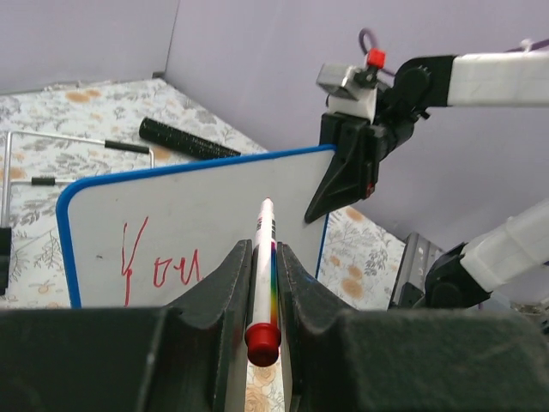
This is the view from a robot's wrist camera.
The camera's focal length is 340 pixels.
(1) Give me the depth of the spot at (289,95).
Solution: 75.9 cm
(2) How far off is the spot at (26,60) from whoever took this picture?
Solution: 58.2 cm
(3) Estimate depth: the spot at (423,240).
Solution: 75.2 cm
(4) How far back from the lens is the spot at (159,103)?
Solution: 73.9 cm
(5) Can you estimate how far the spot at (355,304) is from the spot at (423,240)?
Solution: 32.9 cm
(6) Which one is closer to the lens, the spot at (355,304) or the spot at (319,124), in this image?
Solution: The spot at (355,304)
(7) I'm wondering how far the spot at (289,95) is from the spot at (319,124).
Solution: 9.3 cm
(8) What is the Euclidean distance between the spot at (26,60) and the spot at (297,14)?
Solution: 51.3 cm
